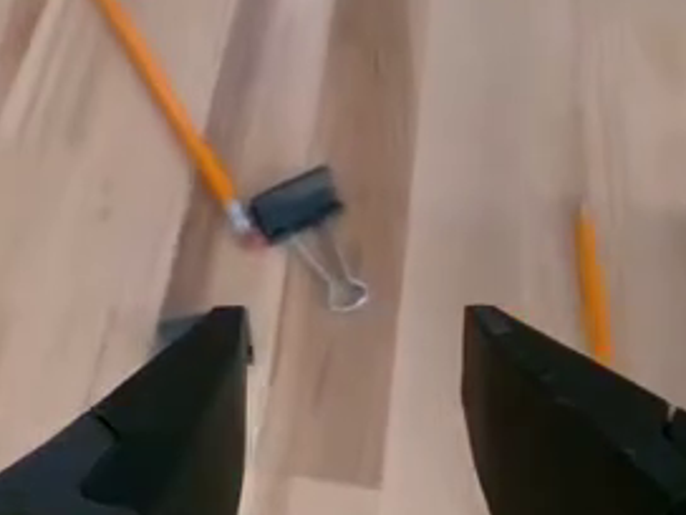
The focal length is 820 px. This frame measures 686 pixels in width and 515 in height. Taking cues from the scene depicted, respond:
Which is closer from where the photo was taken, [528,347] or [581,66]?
[528,347]

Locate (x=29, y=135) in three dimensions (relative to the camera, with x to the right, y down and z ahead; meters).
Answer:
(-0.131, -0.051, 0.329)

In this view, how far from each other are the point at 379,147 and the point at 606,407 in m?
0.27

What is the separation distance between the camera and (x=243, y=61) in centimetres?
35.1

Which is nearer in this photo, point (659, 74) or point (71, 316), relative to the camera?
point (71, 316)

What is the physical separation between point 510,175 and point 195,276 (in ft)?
0.43

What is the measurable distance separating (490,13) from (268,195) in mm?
142

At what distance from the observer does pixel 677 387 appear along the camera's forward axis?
300 millimetres

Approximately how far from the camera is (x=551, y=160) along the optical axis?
1.111ft

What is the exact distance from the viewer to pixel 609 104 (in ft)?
1.16

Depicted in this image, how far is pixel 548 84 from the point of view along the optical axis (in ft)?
1.17

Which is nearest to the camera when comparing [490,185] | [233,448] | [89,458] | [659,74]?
[89,458]

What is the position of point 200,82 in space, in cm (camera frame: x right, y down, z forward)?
(-6.2, -7.6, 34.6)

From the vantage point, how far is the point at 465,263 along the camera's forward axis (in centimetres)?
31.6

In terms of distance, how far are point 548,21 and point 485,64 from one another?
40 millimetres

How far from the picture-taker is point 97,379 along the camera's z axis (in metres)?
0.29

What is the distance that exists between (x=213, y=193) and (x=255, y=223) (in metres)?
0.02

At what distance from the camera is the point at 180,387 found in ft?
0.26

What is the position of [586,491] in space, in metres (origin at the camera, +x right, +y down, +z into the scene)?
(0.021, 0.020, 0.074)

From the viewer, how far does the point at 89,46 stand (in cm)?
35.1

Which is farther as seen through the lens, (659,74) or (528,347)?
(659,74)

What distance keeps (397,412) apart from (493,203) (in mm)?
94

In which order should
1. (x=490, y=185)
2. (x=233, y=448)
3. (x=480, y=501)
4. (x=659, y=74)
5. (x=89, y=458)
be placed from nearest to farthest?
(x=89, y=458) → (x=233, y=448) → (x=480, y=501) → (x=490, y=185) → (x=659, y=74)
